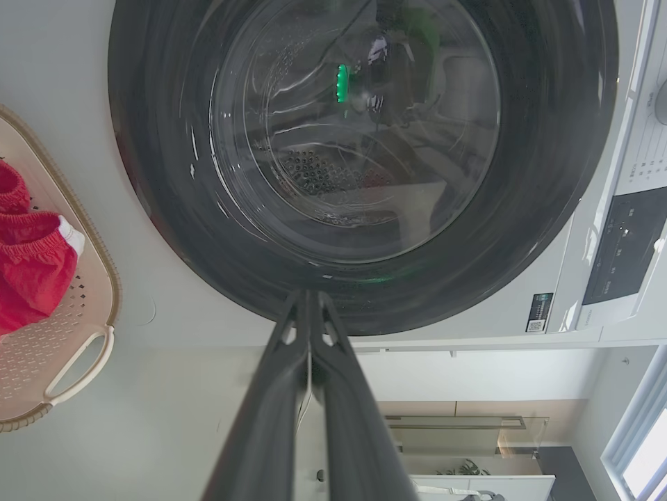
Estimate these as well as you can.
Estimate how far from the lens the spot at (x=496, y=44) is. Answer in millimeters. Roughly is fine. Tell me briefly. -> 295 millimeters.
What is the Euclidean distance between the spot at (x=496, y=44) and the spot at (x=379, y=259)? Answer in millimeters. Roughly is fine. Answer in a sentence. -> It's about 240 millimeters.
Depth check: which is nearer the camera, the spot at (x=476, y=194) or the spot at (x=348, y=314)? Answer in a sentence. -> I'd say the spot at (x=476, y=194).
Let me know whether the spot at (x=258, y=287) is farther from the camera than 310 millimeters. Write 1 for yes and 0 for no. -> 1
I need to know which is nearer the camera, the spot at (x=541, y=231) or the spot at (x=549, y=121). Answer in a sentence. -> The spot at (x=549, y=121) is in front.
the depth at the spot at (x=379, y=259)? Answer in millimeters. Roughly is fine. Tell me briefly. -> Approximately 410 millimeters.
